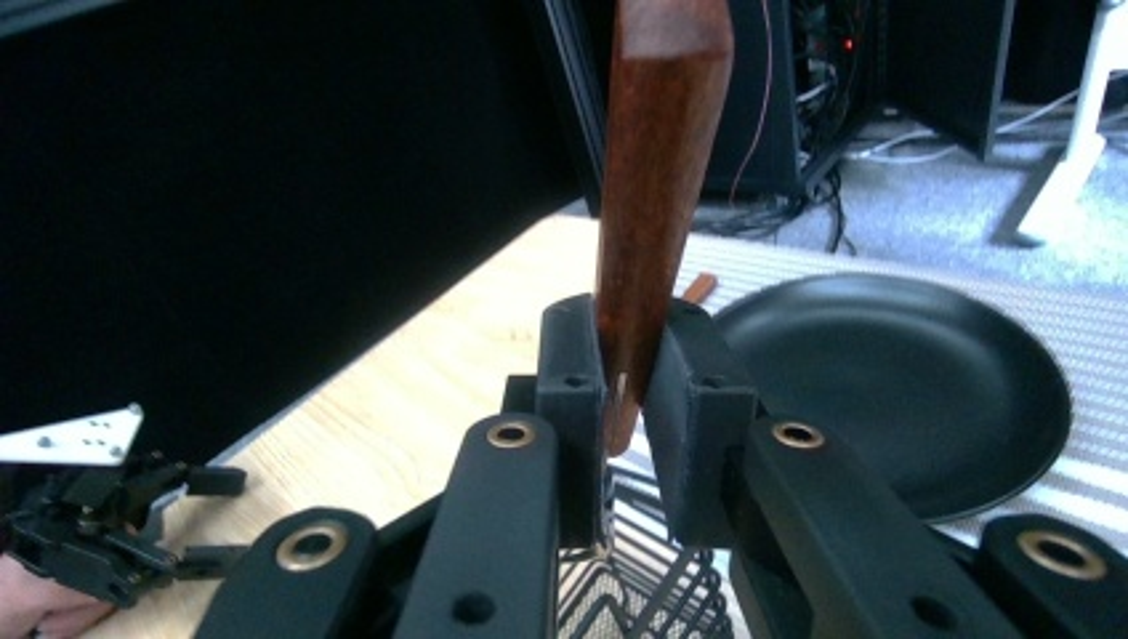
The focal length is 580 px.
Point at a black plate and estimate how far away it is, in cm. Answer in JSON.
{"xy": [881, 358], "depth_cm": 37.8}
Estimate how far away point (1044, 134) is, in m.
1.61
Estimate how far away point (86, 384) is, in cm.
96.5
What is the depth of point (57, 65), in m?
0.86
